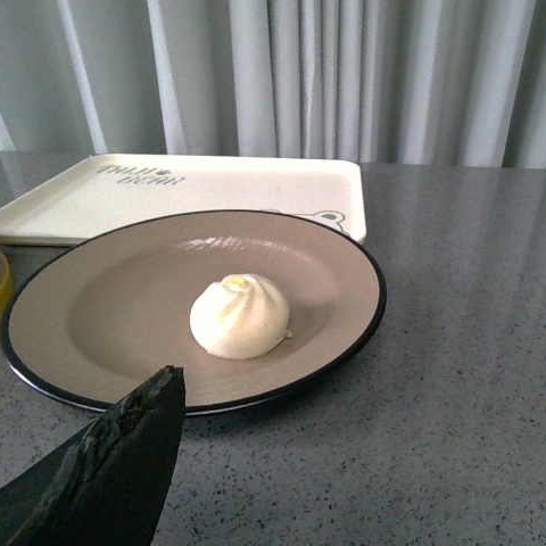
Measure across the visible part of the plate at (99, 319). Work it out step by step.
Actual size: about 20.9 cm
Edge pixels: (1, 339), (384, 288)
Size in the image = sqrt((384 - 1)^2 + (339 - 288)^2) = 386 px
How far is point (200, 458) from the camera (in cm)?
22.9
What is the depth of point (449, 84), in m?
0.656
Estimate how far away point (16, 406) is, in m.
0.258
